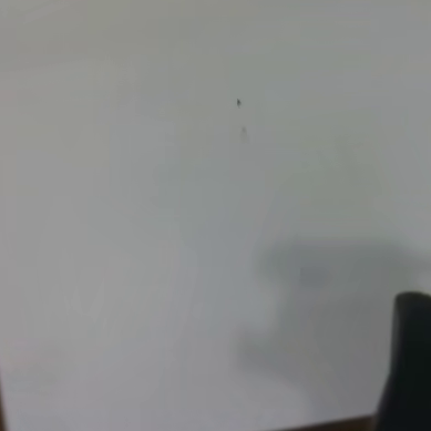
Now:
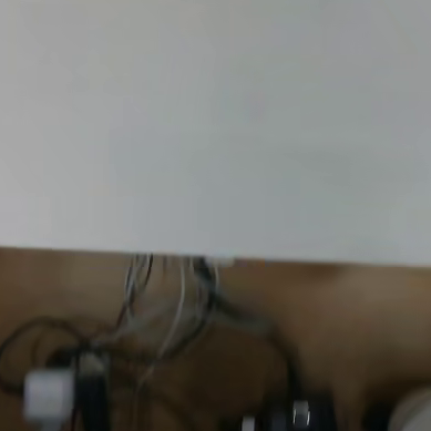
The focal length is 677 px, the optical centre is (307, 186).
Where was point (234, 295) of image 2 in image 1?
hidden
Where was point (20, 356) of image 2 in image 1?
out of view
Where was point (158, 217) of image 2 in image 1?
[246, 399]
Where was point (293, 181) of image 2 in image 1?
[360, 337]
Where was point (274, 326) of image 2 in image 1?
hidden
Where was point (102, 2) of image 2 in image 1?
[150, 211]
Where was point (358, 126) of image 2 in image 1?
[409, 272]
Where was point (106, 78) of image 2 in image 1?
[170, 279]
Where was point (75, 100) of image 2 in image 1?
[148, 306]
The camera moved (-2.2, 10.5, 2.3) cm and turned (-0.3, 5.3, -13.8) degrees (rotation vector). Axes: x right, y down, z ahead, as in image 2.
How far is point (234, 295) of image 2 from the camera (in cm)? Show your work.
Match in image 1: hidden, so can't triangulate
Depth by eye ≈ 115.4 cm
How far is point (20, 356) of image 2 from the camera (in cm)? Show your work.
Match in image 1: out of view, so can't triangulate
Depth by eye ≈ 114.8 cm
